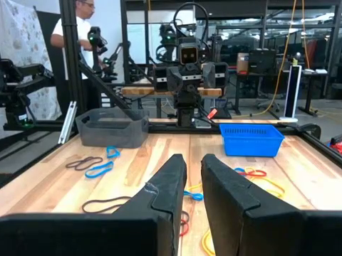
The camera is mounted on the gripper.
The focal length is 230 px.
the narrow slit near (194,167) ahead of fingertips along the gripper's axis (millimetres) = 376
